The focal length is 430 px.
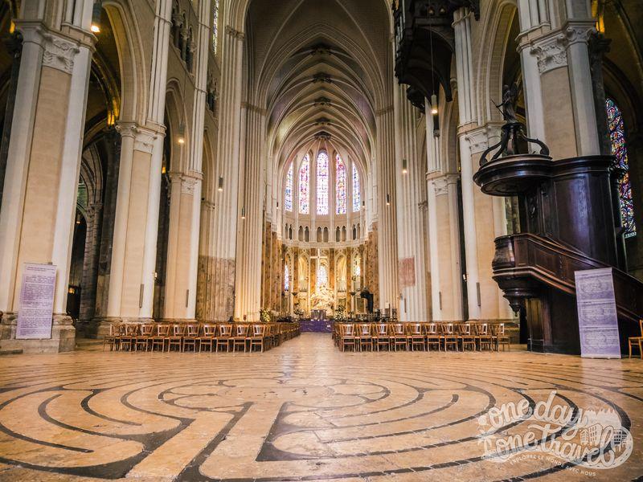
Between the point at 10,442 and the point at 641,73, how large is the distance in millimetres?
21973

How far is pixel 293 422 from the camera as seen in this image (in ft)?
9.58

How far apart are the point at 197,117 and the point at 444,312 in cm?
1233

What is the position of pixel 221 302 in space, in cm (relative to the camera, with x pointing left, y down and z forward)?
(459, 282, 1950)

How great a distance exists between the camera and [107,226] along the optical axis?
43.4 ft

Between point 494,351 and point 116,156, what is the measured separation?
12.0 meters

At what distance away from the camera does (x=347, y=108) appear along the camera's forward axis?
42.3 m

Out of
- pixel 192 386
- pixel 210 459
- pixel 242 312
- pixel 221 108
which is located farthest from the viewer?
pixel 242 312

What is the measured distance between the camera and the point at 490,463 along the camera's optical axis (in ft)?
6.68

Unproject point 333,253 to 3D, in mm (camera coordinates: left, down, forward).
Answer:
(-1489, 1489, 50844)

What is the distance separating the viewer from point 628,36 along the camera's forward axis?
16188 mm

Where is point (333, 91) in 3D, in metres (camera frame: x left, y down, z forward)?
(-1.12, -14.36, 40.97)

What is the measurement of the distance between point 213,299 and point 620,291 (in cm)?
1569

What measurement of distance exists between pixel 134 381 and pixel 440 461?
3967 mm

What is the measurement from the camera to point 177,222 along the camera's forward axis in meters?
16.4

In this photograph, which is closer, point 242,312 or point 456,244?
point 456,244

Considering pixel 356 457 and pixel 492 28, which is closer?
pixel 356 457

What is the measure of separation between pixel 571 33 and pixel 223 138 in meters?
16.1

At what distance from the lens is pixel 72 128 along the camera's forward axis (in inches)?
356

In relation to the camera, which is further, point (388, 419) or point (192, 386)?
point (192, 386)

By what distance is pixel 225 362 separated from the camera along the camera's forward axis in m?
7.50

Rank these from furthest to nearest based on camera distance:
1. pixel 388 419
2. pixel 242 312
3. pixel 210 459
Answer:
pixel 242 312 > pixel 388 419 > pixel 210 459

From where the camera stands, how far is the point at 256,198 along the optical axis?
98.3 feet
